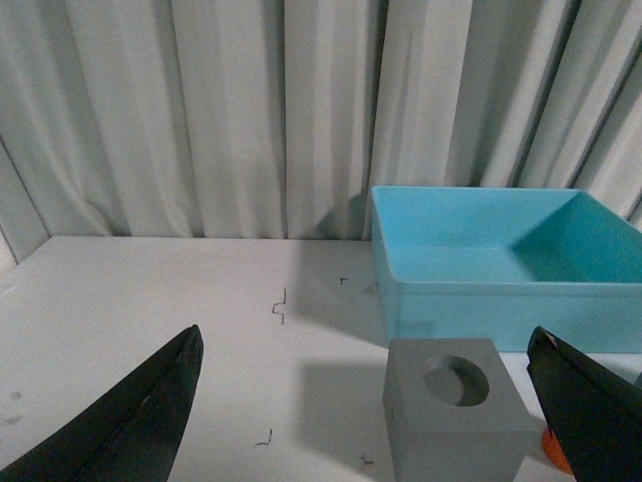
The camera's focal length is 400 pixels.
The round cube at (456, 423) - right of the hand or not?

yep

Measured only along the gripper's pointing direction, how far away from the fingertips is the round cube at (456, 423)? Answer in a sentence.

The approach depth from the fingertips to the round cube at (456, 423) is about 101 mm.

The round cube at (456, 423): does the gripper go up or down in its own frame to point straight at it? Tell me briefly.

The gripper should go down.

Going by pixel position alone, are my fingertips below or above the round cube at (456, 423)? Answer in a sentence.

The fingertips appear above the round cube at (456, 423) in the photo.

